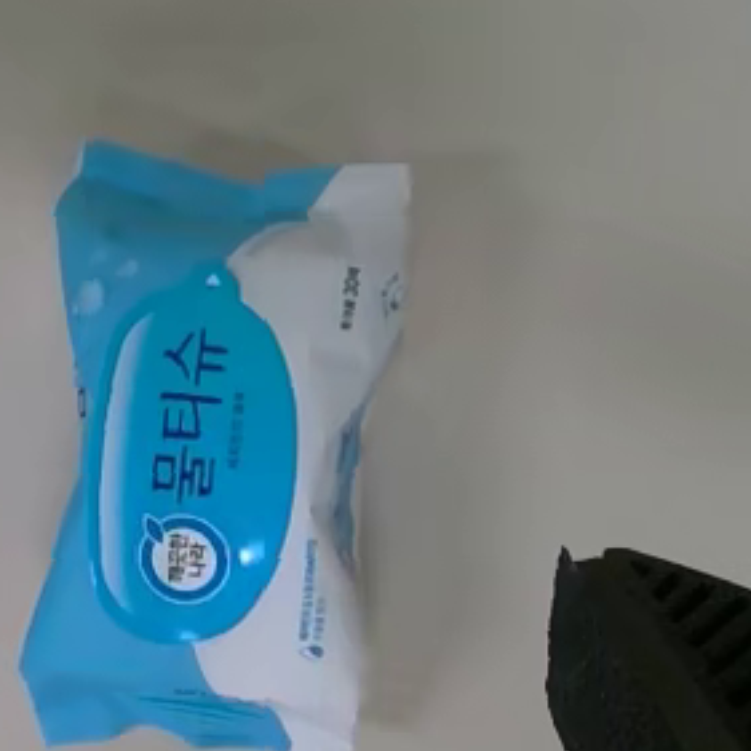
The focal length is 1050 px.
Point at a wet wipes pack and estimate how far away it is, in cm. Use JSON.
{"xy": [231, 308], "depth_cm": 23.1}
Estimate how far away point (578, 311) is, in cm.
28.3
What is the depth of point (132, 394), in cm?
23.2
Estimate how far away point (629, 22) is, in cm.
28.2
